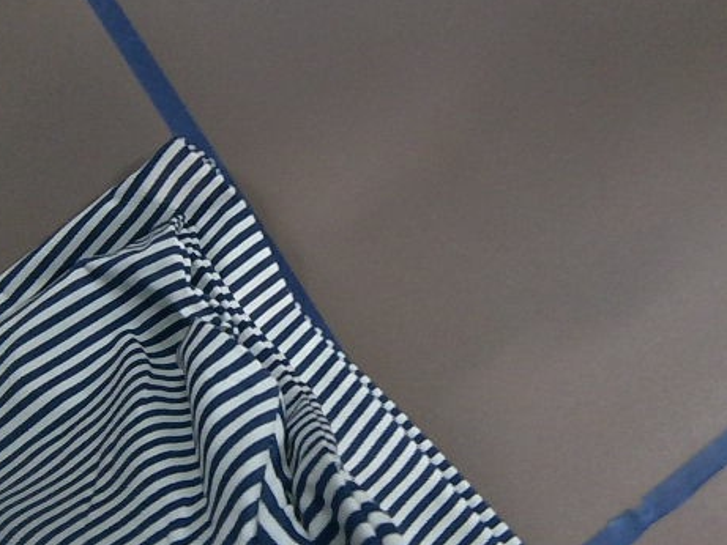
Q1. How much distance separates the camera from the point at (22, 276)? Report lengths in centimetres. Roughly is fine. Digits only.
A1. 27

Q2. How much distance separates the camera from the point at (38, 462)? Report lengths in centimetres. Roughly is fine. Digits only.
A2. 25

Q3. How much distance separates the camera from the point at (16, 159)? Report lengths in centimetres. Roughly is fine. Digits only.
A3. 28

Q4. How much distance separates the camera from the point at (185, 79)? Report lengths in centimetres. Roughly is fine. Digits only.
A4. 29

